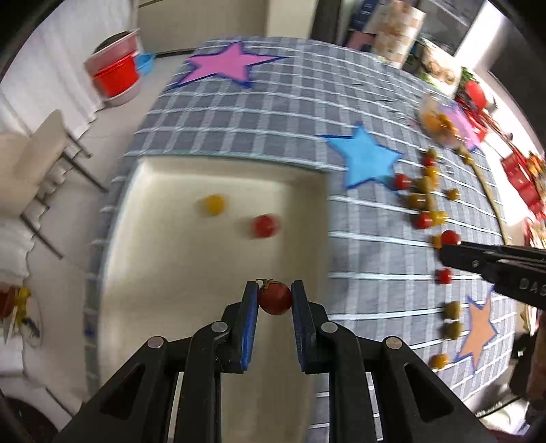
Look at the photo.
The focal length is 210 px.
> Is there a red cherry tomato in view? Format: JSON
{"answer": true}
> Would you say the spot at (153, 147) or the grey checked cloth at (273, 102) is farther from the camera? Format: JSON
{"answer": "grey checked cloth at (273, 102)"}
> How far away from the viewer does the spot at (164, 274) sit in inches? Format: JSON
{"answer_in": 7.2}
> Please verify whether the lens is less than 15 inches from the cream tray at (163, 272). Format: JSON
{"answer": true}
